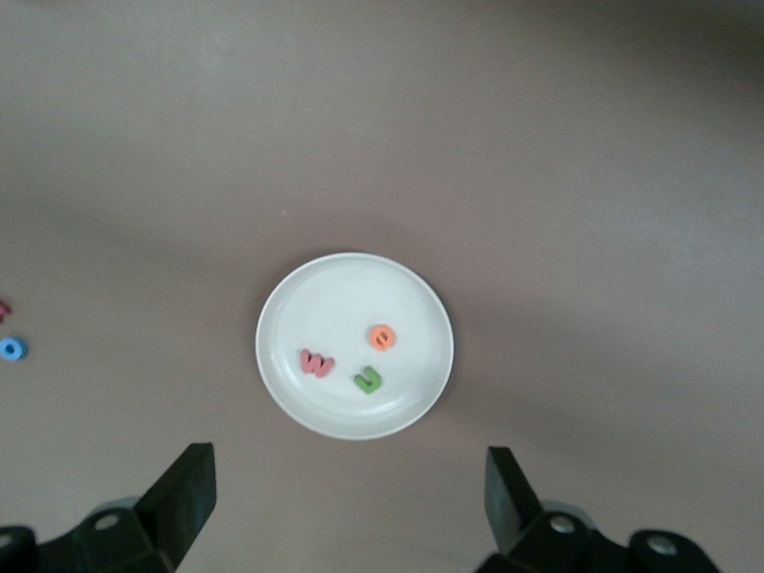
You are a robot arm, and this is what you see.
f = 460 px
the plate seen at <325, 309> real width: 19.9 centimetres.
